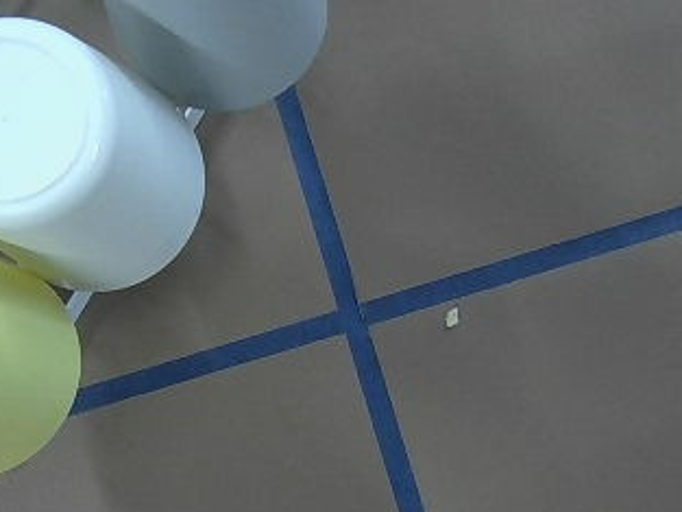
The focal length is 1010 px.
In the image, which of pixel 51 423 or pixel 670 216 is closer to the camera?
pixel 51 423

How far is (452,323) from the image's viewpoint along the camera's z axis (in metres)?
0.41

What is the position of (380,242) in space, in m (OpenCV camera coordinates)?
(0.016, -0.005, 0.423)

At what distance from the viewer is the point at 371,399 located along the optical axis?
16.10 inches

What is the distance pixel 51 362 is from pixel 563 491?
0.20 metres

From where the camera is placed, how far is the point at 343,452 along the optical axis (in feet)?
1.33

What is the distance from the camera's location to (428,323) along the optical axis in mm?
414

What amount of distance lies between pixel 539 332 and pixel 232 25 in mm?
180

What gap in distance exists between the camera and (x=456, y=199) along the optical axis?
425 mm

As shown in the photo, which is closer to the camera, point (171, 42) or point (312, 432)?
point (171, 42)

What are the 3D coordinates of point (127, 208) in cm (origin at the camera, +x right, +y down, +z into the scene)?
(-6.2, -1.4, 30.2)

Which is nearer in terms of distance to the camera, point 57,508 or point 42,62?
point 42,62

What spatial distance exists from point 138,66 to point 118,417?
0.15 m

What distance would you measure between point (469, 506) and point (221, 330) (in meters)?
0.12

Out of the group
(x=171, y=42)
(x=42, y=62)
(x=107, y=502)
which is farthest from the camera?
(x=107, y=502)

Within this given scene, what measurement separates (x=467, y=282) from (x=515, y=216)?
34 mm

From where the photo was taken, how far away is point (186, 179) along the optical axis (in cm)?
33.2

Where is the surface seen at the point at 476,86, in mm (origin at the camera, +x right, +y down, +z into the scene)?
(57, -72, 434)

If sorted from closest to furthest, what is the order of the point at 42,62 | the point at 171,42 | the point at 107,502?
the point at 42,62 → the point at 171,42 → the point at 107,502

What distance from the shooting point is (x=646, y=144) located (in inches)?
16.73

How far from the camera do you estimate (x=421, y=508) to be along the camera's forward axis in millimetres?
399

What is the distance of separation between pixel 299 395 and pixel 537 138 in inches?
5.77

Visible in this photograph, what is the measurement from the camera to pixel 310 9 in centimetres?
34.3
